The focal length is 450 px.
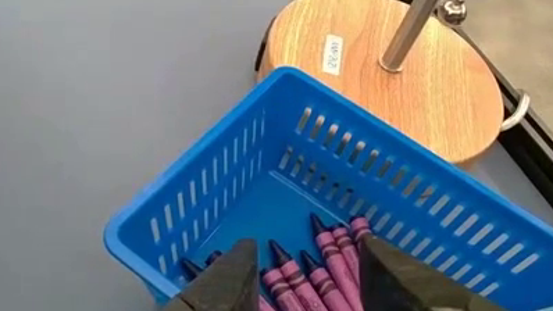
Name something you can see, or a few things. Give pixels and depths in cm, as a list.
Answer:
- blue tray (196, 210): 17.9 cm

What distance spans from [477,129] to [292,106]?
0.347ft

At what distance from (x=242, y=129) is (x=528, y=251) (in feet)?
0.418

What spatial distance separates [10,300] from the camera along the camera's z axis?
0.168 m

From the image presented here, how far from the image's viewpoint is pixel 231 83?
10.61 inches

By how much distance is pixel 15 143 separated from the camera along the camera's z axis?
0.692 feet

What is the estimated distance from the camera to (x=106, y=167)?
215 mm

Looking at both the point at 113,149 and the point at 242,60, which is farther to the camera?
the point at 242,60

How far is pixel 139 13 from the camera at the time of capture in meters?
0.289

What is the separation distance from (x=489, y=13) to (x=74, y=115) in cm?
228.6

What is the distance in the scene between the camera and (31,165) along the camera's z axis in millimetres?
206

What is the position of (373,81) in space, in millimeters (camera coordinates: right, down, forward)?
(51, -39, 246)

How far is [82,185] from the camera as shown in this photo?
0.206 metres

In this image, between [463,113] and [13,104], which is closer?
[13,104]

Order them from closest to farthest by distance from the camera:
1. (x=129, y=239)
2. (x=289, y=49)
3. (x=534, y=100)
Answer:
1. (x=129, y=239)
2. (x=289, y=49)
3. (x=534, y=100)

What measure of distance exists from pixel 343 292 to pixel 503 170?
148 millimetres

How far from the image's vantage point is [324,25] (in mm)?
268

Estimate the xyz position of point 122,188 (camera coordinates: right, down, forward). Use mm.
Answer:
(-72, 15, 210)
